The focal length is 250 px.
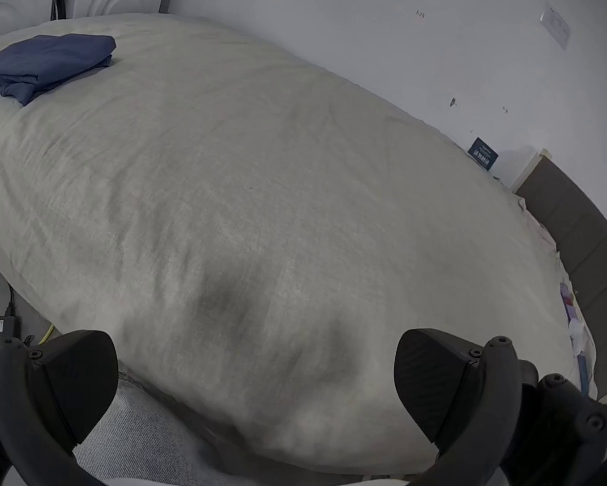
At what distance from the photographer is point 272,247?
187mm

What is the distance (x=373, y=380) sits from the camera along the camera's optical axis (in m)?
0.163

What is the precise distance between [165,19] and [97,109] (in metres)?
0.853

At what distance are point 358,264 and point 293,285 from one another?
6.8cm

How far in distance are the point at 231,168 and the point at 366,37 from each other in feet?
3.720

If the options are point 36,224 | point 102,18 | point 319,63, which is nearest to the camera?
point 36,224

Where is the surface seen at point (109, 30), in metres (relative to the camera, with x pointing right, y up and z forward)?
(-0.464, 0.522, 0.338)

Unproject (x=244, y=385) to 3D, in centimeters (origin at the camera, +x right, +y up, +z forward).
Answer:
(-3.3, -9.1, 14.2)

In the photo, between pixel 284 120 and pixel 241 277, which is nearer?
pixel 241 277

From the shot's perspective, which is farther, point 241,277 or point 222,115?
point 222,115

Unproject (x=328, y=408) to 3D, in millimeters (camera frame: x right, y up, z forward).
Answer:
(22, -113, 152)

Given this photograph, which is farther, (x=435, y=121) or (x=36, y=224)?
(x=435, y=121)

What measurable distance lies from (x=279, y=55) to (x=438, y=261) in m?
0.818

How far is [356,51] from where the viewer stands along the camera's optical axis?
3.051ft

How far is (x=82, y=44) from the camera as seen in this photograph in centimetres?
18.7

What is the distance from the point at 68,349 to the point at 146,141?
20.3cm

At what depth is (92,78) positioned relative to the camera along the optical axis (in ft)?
0.674

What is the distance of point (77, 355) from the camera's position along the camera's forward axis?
51 millimetres

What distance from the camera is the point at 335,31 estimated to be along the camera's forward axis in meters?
0.885

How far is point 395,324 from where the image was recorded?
0.638 feet

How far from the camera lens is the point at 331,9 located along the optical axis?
2.669 feet

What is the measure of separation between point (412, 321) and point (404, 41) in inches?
47.55

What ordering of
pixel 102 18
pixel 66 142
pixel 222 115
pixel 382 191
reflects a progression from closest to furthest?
pixel 66 142
pixel 222 115
pixel 382 191
pixel 102 18
